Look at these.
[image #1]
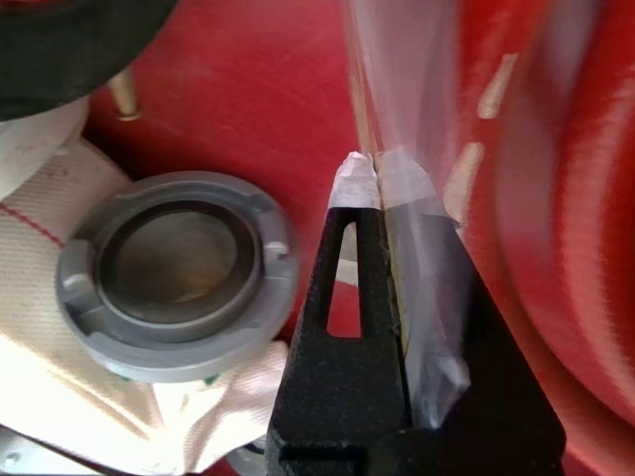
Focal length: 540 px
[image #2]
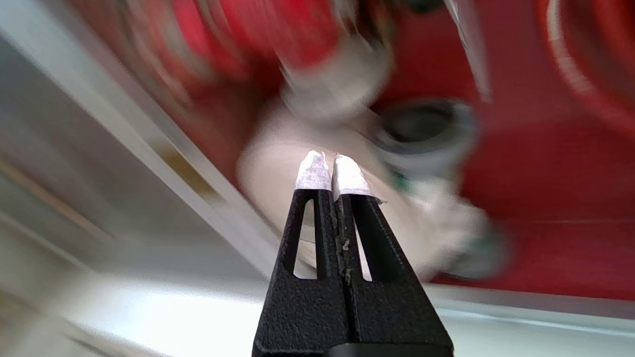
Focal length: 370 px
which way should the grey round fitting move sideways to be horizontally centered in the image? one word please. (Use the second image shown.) left
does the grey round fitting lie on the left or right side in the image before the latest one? left
